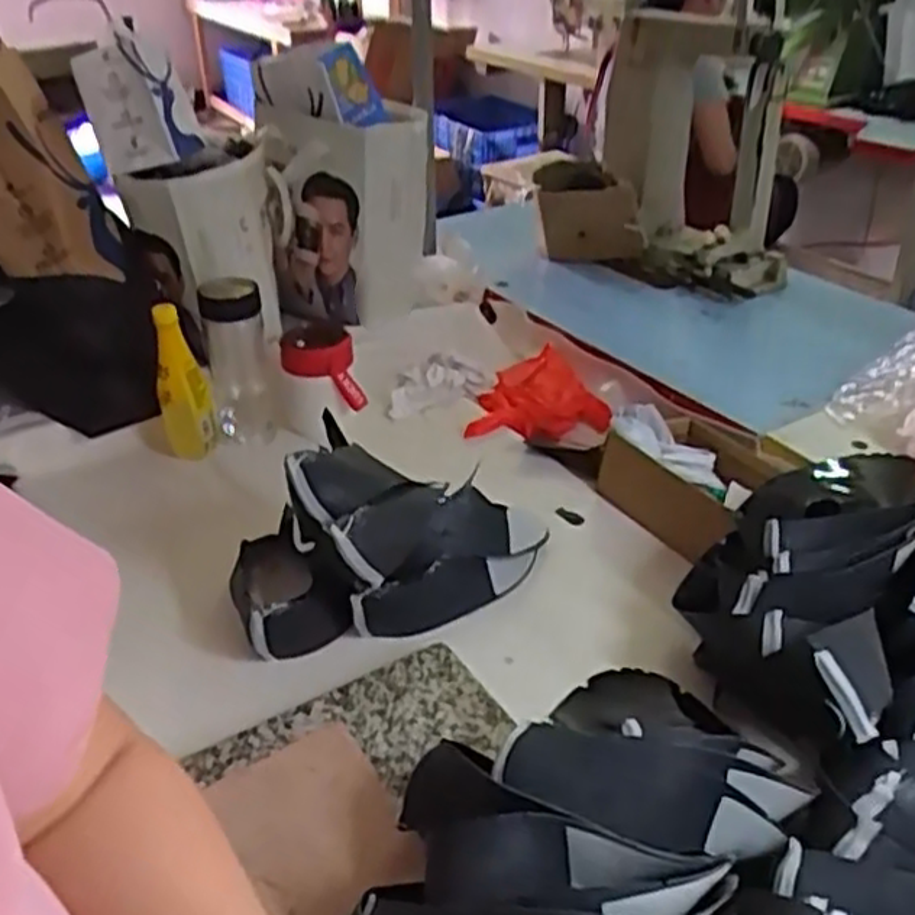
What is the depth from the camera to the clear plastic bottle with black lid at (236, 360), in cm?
118.6
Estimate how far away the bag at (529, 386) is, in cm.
133.6
